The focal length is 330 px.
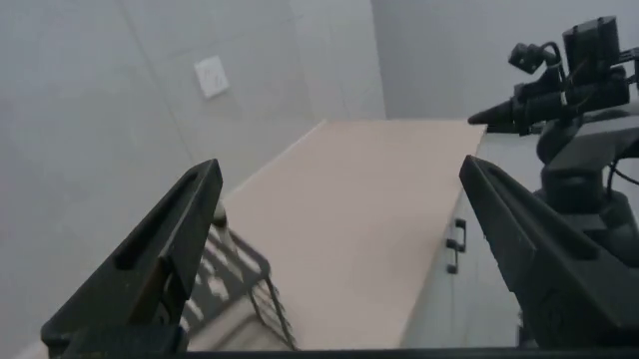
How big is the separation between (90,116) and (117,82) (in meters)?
0.088

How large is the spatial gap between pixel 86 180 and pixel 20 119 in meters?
0.147

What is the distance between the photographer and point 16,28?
52.6 cm

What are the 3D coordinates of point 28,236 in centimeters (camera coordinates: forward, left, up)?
(57.7, 51.2, -9.4)

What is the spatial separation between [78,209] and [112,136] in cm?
16.0

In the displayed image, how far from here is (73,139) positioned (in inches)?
24.04

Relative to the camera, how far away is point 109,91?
650 millimetres

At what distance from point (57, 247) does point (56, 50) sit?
1.185 ft

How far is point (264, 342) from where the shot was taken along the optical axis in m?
0.496

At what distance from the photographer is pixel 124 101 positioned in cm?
67.6

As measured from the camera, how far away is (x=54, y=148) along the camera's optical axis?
1.934 feet

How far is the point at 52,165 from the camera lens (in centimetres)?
59.0

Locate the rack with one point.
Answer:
(240, 284)

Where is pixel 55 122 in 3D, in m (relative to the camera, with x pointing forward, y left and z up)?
(0.585, 0.471, 0.111)

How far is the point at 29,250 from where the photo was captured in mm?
582
